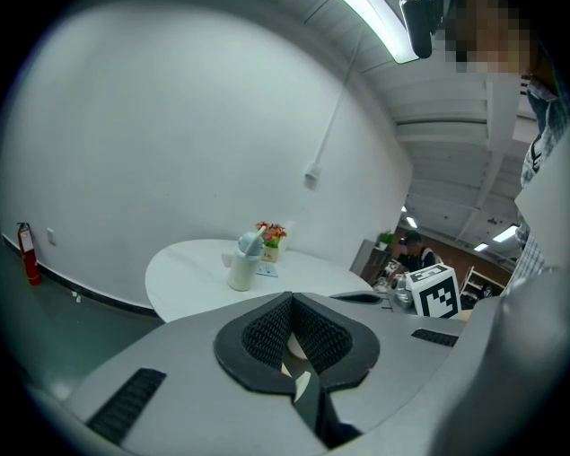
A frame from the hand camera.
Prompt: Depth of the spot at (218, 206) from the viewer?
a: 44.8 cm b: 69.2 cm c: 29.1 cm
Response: b

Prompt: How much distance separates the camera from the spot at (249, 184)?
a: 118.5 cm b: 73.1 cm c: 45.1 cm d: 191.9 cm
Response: b

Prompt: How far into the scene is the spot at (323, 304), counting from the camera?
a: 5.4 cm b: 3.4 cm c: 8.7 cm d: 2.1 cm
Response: c

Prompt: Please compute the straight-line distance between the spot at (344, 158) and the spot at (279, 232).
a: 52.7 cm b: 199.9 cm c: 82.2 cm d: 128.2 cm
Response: c

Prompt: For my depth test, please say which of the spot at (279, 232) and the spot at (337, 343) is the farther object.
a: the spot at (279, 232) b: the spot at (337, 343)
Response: a

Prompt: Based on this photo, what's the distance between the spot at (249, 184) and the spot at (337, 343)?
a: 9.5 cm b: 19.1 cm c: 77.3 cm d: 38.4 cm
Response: c

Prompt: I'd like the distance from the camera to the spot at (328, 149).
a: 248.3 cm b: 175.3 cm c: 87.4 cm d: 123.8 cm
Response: c

